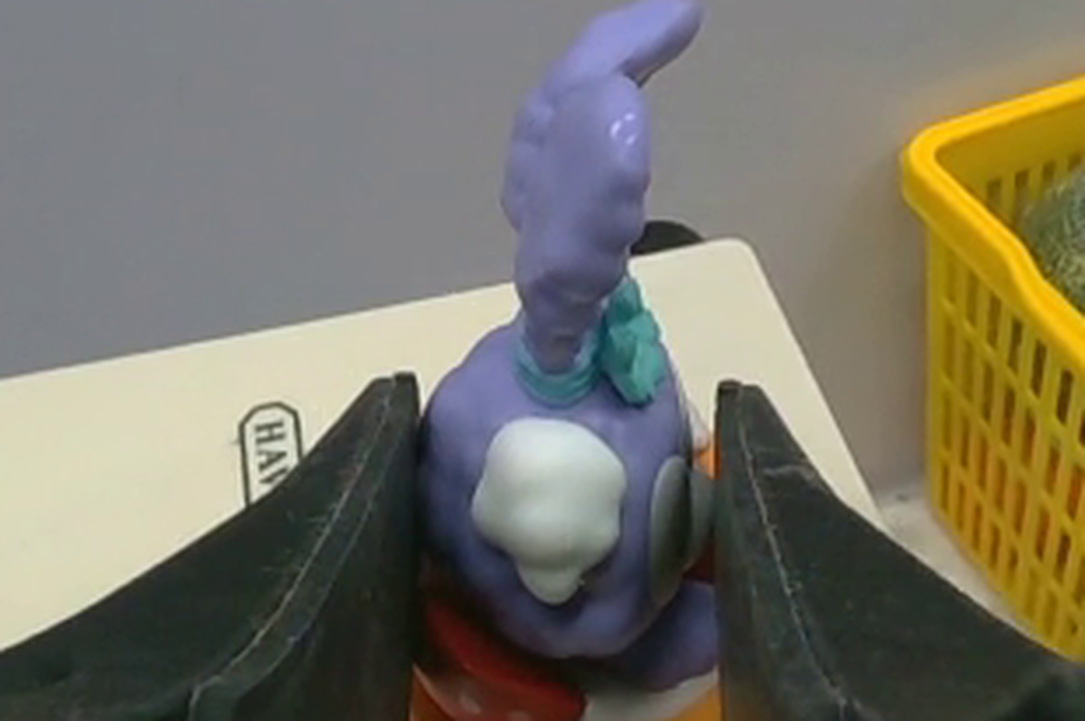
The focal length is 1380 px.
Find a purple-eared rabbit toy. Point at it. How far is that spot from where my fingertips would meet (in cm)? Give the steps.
Where the fingertips would meet: at (573, 417), depth ≈ 14.9 cm
Purple-eared rabbit toy: at (565, 491), depth ≈ 12.3 cm
Forward = object depth - fingertip depth = 12.3 - 14.9 = -2.6 cm
Right of the fingertips ≈ 0.0 cm
Down from the fingertips ≈ 0.3 cm
Straight-line distance = √(forward² + right² + down²) = √((-2.6)² + 0.0² + 0.3²) = 2.6 cm
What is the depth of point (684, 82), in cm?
53.6
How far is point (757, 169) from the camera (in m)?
0.582
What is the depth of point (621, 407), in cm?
13.0
